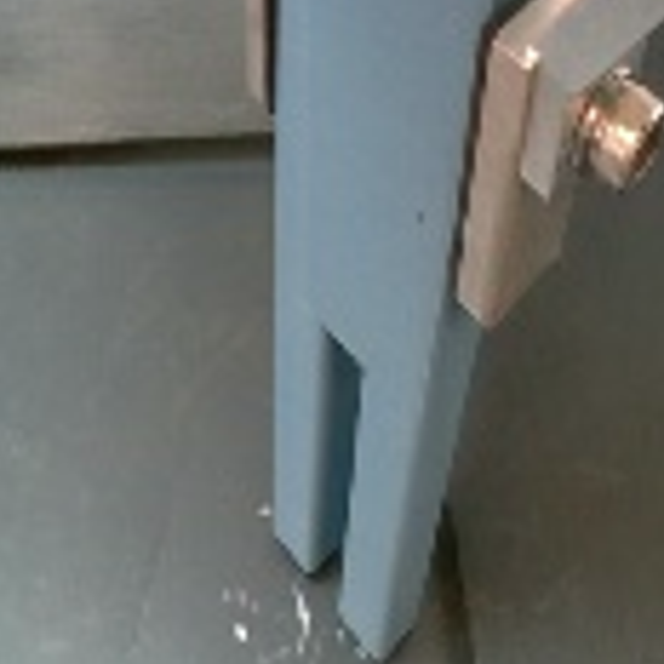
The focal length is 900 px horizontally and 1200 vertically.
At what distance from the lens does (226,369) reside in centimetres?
26.6

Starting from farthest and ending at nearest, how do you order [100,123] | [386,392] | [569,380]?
[100,123] > [569,380] > [386,392]

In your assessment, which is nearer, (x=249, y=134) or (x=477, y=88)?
(x=477, y=88)

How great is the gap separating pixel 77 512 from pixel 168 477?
0.083 ft

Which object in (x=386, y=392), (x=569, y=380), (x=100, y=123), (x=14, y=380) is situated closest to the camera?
(x=386, y=392)

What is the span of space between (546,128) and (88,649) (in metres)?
0.162

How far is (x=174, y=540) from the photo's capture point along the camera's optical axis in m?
0.237

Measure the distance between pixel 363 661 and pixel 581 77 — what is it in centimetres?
14.7

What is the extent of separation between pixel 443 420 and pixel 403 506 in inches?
0.73

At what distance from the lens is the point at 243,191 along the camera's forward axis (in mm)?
303

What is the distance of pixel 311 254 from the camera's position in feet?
0.535

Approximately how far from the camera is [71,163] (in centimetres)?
30.8

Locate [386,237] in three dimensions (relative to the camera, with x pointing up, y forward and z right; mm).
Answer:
(11, 145, 9)

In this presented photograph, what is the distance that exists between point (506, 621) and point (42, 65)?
20.1 cm

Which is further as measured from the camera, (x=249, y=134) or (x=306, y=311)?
(x=249, y=134)

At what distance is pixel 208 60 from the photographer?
0.990ft

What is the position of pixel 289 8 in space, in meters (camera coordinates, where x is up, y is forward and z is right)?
(0.037, 0.137, -0.007)

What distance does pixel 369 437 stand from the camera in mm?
174

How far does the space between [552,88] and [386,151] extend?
35 millimetres

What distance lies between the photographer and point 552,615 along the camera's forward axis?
0.656ft

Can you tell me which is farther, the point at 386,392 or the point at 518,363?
the point at 518,363

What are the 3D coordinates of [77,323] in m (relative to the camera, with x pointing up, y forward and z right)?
(0.002, 0.274, -0.078)

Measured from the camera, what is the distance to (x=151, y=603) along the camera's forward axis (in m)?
0.229
